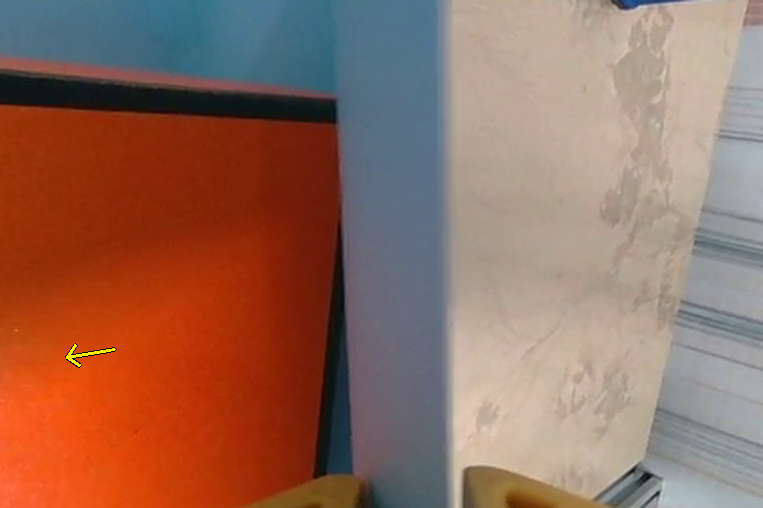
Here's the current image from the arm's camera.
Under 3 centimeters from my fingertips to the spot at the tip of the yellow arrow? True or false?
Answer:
false
